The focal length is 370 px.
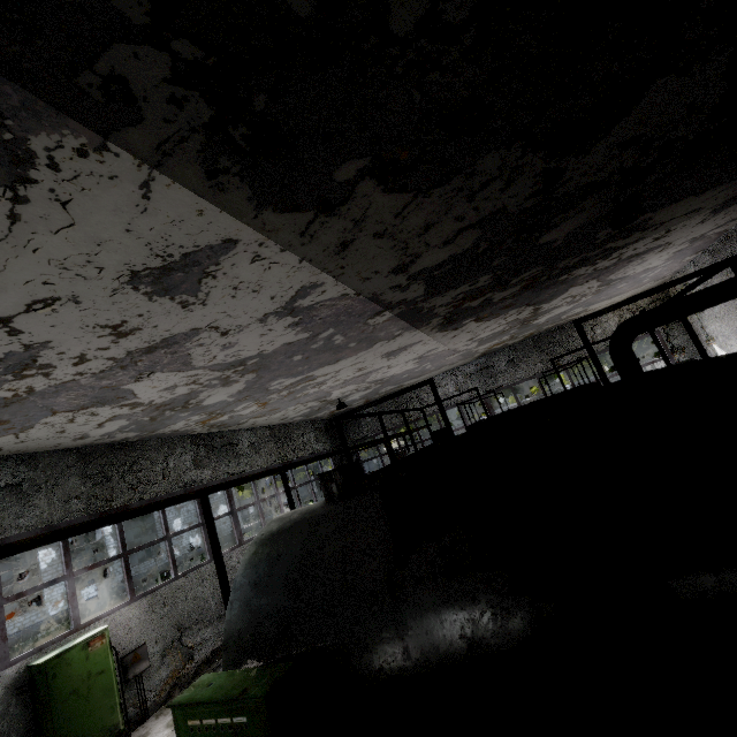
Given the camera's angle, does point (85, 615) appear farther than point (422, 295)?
Yes

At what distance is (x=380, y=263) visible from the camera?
575 centimetres

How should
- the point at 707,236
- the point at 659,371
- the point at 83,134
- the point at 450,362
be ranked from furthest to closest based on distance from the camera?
the point at 450,362 → the point at 707,236 → the point at 659,371 → the point at 83,134

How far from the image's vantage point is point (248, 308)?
5699 millimetres

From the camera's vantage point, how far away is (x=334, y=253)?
5.05 meters

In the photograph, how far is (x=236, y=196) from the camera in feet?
11.5

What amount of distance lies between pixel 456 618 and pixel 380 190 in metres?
4.50

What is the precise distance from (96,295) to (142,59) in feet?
9.24

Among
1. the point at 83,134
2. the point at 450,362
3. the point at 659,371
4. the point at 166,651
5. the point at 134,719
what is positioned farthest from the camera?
the point at 450,362

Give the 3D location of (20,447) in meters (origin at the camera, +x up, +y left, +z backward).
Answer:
(-1.79, 7.89, -8.35)

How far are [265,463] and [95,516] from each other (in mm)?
6916

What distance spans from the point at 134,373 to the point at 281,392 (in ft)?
17.6

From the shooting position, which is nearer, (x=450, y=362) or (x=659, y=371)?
(x=659, y=371)

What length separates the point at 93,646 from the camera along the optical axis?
27.0 ft

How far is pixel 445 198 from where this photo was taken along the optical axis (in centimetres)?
469

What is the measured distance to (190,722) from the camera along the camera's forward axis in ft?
12.4

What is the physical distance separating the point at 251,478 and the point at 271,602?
2414mm

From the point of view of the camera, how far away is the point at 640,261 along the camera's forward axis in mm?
11234

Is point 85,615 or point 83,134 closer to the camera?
point 83,134

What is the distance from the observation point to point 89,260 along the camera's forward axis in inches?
144

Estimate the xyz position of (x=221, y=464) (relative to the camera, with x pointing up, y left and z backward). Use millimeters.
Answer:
(-3631, 5544, -13914)

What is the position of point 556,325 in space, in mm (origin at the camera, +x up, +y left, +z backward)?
(2049, -8933, -17484)

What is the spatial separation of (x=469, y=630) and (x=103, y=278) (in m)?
5.16
